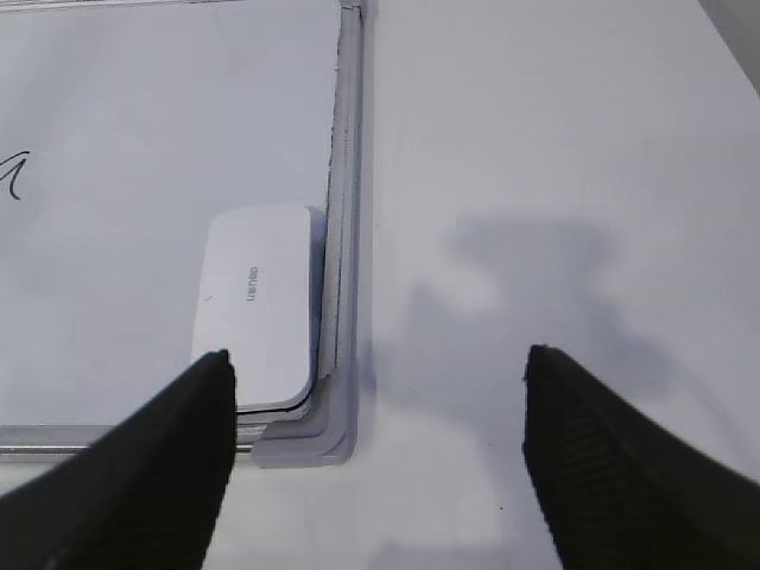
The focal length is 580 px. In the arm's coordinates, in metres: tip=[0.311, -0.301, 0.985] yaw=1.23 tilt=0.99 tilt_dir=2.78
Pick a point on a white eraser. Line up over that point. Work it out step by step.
White eraser: pixel (254, 314)
Going straight down, the gripper lands at: (362, 530)
Gap right in the picture: about -0.059 m
Gap up in the picture: about 0.105 m
Picture right, in the arm's axes = (cos(yaw), sin(yaw)) = (cos(1.23), sin(1.23)) = (0.334, 0.942)
Picture up, in the arm's axes = (-sin(yaw), cos(yaw)) = (-0.942, 0.334)
Move = gap right * picture right + gap up * picture up = -0.059 * (0.334, 0.942) + 0.105 * (-0.942, 0.334) = (-0.119, -0.021) m
New position = tip + move = (0.311, -0.301) + (-0.119, -0.021) = (0.192, -0.322) m
Distance to move = sqrt((-0.119)^2 + (-0.021)^2) = 0.121 m
Lined up already (within 0.02 m)? 0.121 >= 0.02, so no
